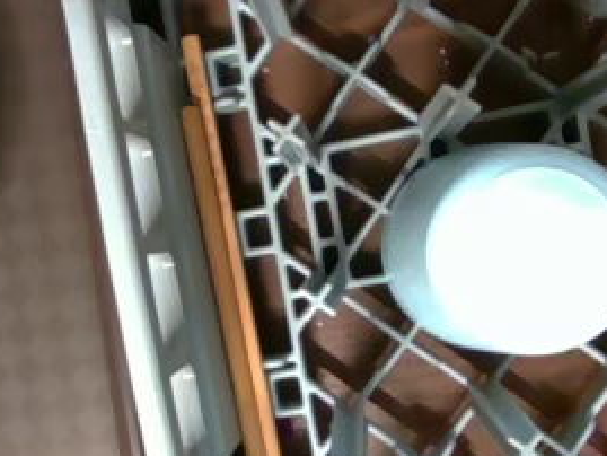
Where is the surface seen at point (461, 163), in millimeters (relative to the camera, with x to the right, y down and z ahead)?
(44, -18, 213)

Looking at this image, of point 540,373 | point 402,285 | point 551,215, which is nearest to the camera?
point 551,215

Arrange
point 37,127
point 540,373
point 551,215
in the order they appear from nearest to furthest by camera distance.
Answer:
1. point 551,215
2. point 540,373
3. point 37,127

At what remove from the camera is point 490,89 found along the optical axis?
11.75 inches

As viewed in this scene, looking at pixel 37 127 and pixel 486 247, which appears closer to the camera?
pixel 486 247

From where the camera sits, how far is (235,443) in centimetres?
27.9

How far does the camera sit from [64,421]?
32.0 cm

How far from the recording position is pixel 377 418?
307mm

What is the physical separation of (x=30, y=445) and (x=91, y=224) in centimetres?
10.5

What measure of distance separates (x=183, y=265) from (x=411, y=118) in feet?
0.356

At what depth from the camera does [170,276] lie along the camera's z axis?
253mm

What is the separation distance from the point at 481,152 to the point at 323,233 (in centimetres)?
10.3

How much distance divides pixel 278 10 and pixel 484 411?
159 mm

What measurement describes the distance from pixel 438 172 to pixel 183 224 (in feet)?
0.323

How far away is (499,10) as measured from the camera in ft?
0.987

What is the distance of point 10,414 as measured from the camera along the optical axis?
1.055 ft

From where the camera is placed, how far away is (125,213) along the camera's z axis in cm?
21.9

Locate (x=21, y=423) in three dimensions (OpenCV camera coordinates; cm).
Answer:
(-12.9, 8.9, 32.1)

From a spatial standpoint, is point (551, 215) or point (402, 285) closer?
point (551, 215)

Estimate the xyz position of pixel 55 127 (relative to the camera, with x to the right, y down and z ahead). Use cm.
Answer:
(-11.1, -4.5, 32.2)

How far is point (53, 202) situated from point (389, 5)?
0.549ft

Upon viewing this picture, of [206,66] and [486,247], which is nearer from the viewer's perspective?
[486,247]

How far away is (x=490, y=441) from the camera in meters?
0.305
